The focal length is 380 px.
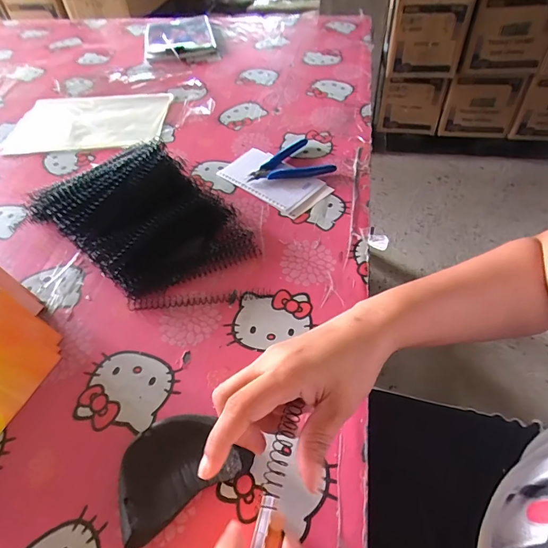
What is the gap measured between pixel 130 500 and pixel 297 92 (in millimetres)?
665

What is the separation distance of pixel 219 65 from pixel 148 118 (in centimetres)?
25.0

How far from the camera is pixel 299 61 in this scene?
0.784 meters

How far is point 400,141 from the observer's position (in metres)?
1.943

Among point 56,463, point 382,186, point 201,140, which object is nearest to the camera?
point 56,463

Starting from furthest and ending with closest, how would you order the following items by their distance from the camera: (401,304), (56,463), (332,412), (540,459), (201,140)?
(201,140) > (540,459) > (56,463) > (401,304) > (332,412)

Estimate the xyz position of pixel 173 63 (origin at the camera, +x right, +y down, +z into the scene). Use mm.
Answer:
(-212, -447, 805)

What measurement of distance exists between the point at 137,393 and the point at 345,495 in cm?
19.7

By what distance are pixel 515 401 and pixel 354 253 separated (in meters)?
1.085

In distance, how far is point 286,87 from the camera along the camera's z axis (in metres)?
0.701

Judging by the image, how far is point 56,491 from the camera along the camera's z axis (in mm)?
299

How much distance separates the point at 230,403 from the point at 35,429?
222 millimetres

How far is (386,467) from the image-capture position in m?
0.466

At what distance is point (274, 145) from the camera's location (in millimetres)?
585

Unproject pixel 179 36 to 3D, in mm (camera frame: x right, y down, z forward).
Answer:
(-228, -571, 911)

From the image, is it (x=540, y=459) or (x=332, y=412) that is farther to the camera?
(x=540, y=459)

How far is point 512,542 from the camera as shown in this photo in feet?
0.990

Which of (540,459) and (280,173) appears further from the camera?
(280,173)

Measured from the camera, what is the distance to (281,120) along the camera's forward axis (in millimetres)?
634

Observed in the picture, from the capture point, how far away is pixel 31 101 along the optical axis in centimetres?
73.1

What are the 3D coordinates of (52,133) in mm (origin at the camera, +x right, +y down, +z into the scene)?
(-370, -236, 635)

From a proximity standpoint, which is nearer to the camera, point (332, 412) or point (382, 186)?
point (332, 412)

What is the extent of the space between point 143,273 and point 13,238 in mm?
204
